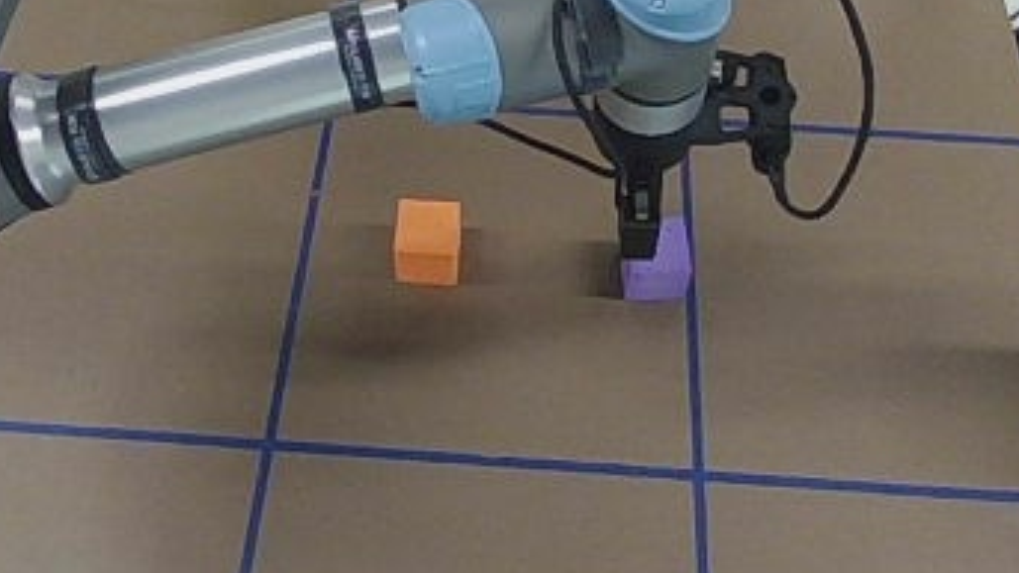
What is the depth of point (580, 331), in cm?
108.6
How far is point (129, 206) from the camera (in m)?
1.163
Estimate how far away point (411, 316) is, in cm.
109.3
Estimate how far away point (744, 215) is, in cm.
115.9
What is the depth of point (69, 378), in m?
1.057
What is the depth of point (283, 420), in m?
1.031
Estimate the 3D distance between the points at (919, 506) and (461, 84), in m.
0.654
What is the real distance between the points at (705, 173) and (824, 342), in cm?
21.9
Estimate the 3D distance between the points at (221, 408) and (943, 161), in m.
0.803
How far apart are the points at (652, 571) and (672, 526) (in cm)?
4.4
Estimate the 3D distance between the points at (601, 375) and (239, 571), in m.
0.374
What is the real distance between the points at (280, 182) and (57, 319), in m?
0.261
